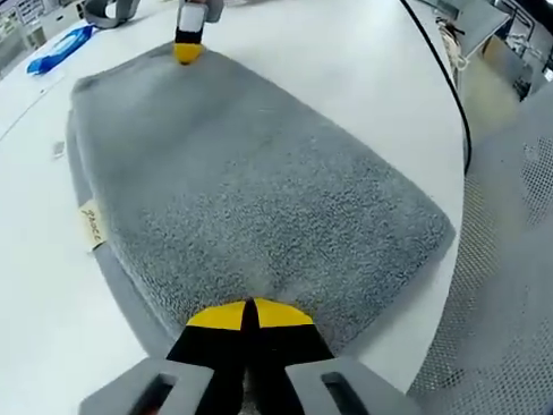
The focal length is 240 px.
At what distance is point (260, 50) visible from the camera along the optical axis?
0.257m

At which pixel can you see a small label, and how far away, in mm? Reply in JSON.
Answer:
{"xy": [90, 226], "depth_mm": 135}

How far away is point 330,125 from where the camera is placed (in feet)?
0.588

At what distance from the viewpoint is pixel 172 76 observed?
0.672 feet

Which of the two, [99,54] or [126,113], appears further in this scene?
[99,54]

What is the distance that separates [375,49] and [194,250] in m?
0.379

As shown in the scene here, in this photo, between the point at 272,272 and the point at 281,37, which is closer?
the point at 272,272

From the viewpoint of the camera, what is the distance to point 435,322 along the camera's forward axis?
0.123 metres

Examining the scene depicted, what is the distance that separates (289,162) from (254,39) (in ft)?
0.783

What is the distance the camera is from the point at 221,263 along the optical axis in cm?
12.4

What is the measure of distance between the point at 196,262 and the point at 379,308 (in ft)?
0.342

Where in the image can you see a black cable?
(437, 52)

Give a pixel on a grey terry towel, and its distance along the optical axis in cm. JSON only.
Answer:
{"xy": [244, 188], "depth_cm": 14.7}

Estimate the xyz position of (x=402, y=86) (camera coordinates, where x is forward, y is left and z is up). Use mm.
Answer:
(246, -164, 149)

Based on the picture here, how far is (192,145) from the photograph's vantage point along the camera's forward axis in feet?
0.529

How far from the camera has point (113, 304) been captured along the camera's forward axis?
0.378 feet

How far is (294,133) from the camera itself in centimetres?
17.2

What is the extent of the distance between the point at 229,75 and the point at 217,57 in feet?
0.159

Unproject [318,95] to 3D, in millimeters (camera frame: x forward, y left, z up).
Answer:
(215, -43, 108)

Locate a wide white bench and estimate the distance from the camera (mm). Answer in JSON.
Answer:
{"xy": [381, 64], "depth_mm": 270}

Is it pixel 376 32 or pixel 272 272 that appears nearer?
pixel 272 272
